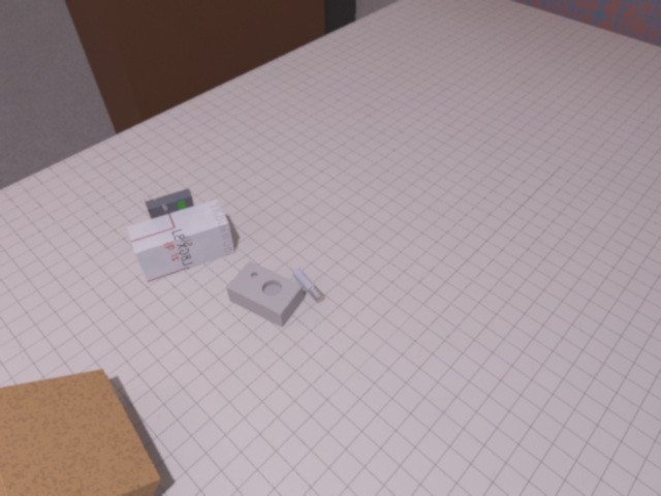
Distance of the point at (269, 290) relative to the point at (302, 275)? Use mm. around 41 millimetres
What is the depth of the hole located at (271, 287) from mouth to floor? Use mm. around 8 millimetres
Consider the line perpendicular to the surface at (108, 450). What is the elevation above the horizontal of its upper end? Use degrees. around 55 deg
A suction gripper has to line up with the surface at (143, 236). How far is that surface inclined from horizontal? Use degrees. around 0 deg
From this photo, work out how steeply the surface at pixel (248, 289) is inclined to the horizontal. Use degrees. around 1 deg
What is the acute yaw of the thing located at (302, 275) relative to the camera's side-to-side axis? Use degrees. around 53 deg
